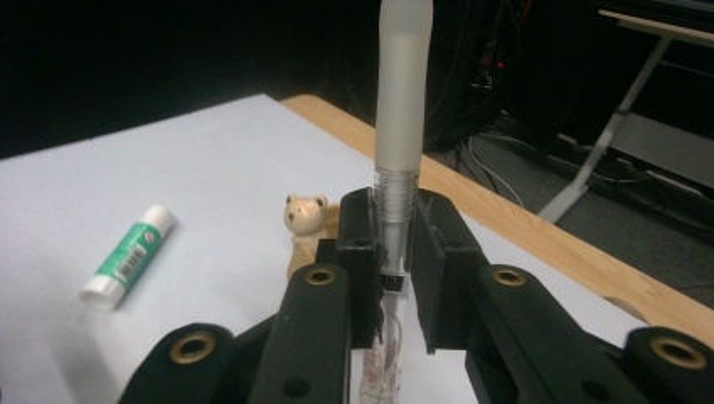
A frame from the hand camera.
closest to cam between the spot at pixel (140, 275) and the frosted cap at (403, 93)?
The frosted cap at (403, 93) is nearer the lens.

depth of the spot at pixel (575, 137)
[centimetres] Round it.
Estimated at 186 centimetres.

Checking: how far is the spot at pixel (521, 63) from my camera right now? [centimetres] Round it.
182 centimetres, roughly.

